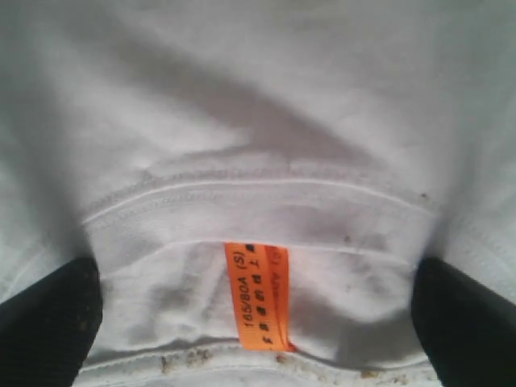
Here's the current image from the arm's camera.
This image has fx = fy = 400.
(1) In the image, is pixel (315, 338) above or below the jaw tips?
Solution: below
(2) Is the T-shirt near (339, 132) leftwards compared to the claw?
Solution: no
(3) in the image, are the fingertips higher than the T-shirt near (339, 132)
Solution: no
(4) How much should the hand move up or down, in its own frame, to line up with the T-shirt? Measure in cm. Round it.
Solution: up: 5
